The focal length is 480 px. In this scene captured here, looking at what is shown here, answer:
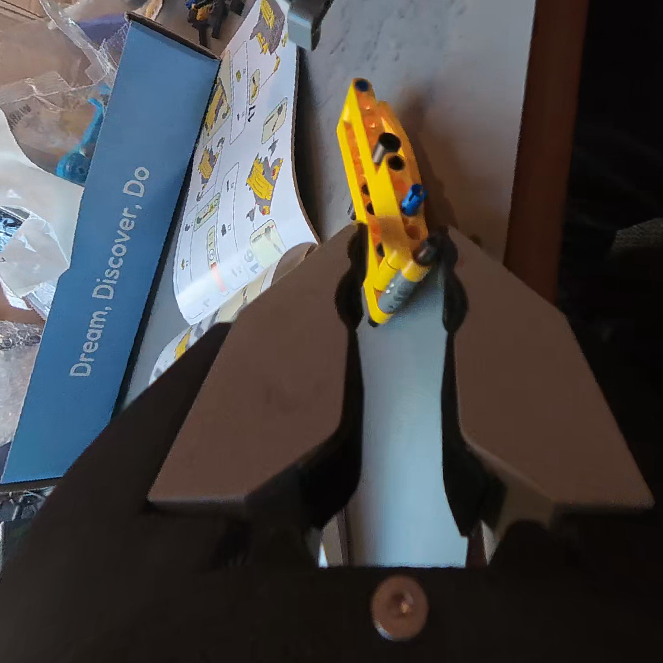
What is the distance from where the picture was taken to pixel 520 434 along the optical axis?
7.1cm

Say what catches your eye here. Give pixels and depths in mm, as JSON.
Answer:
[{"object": "blue box", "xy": [113, 247], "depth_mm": 334}, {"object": "yellow beam assembly", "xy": [381, 179], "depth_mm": 141}]

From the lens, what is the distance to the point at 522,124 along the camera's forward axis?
0.13 metres

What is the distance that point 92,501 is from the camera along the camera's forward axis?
0.07m

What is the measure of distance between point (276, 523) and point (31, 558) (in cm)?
2.8

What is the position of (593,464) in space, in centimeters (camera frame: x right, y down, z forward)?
(3.8, 1.9, 6.6)

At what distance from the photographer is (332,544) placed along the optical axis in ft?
0.56

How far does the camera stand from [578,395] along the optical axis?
75 millimetres

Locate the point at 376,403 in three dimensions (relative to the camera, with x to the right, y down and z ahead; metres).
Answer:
(0.018, 0.024, 0.171)

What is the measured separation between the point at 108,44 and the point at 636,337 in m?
0.43

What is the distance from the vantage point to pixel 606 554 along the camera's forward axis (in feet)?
0.19

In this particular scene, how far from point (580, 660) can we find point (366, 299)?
122 millimetres

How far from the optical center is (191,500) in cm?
7.1

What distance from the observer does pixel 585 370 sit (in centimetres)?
7.9
